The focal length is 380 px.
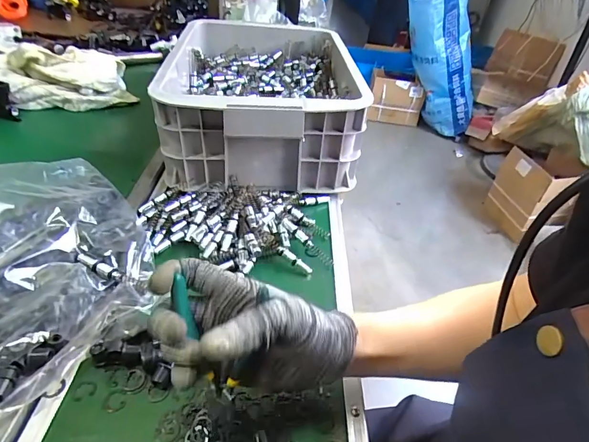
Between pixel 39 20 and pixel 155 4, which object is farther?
pixel 155 4

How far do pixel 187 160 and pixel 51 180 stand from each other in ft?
0.519

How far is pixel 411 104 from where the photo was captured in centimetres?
208.0

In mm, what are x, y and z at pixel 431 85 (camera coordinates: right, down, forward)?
(696, -687, 1920)

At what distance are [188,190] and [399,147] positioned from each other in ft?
5.587

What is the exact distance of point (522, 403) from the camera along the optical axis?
19.0 cm

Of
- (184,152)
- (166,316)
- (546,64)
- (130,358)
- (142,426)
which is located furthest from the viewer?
(546,64)

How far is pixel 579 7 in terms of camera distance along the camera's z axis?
4.048 ft

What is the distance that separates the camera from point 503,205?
1556 millimetres

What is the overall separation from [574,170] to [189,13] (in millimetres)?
1381

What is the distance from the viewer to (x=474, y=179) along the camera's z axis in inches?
73.07

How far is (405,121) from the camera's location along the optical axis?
2195 mm

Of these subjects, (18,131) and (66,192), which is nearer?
(66,192)

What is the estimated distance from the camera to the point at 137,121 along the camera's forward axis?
70.3 cm

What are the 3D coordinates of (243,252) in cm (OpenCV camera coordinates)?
(-5.9, 3.7, 44.2)

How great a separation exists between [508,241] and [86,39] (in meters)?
1.612

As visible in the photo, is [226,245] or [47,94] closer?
[226,245]

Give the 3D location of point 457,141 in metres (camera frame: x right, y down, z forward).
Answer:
(0.876, -0.427, 2.034)

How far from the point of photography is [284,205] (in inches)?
19.52

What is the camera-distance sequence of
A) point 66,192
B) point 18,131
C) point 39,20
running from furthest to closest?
point 39,20 → point 18,131 → point 66,192

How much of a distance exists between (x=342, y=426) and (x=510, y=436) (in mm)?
171

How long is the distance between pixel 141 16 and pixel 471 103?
161.6 centimetres

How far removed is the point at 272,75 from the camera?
26.95 inches
